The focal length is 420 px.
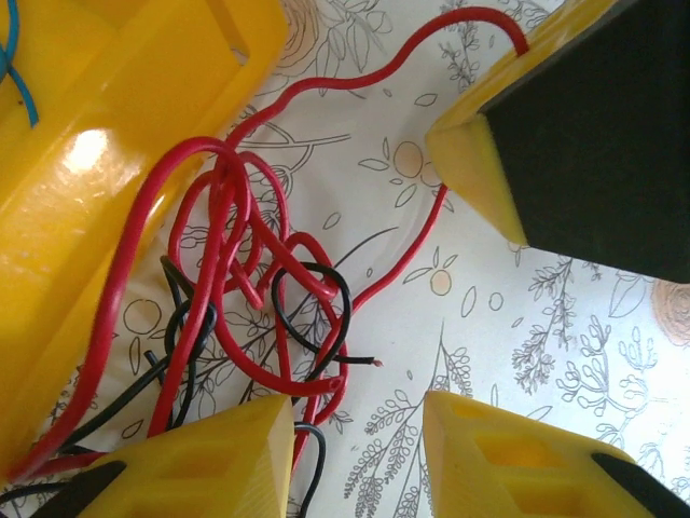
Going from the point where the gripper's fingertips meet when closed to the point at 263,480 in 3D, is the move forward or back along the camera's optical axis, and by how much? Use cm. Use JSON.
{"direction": "back", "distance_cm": 2.6}

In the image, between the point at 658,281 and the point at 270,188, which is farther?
the point at 658,281

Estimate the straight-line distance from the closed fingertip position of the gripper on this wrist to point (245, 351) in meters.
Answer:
0.04

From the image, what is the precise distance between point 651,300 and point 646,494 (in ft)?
0.48

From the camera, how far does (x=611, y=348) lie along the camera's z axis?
16.1 cm

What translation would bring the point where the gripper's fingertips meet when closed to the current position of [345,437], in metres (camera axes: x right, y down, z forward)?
(-0.003, 0.017, 0.028)

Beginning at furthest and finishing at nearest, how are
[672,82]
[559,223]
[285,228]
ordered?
[285,228] > [559,223] > [672,82]

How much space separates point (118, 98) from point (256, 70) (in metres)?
0.03

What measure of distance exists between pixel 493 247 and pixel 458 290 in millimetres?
22

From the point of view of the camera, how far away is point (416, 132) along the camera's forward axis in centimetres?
14.4

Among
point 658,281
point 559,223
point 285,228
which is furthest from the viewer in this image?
point 658,281

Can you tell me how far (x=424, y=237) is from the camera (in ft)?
0.45

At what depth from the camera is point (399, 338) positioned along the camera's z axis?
0.13 metres

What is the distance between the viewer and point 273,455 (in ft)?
0.24

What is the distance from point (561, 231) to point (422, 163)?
62 mm

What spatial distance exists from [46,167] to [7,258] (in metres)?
0.01

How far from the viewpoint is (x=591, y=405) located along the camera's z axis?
0.15m

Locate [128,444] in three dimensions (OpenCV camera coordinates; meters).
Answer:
(-0.054, 0.046, 0.103)

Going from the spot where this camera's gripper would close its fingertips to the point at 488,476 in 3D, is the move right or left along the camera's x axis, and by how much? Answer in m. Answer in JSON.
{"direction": "right", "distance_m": 0.018}

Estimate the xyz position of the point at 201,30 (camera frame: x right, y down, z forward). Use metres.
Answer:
(-0.029, -0.046, 0.083)

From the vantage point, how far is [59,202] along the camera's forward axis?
6.9cm

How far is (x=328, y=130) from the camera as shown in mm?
133

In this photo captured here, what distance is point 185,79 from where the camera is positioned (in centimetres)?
8.4

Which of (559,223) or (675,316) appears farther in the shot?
(675,316)

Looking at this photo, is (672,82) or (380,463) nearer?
(672,82)

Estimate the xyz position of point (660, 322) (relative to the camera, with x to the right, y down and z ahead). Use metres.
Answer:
(0.129, 0.026, 0.172)

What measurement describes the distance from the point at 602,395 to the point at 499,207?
0.10 m
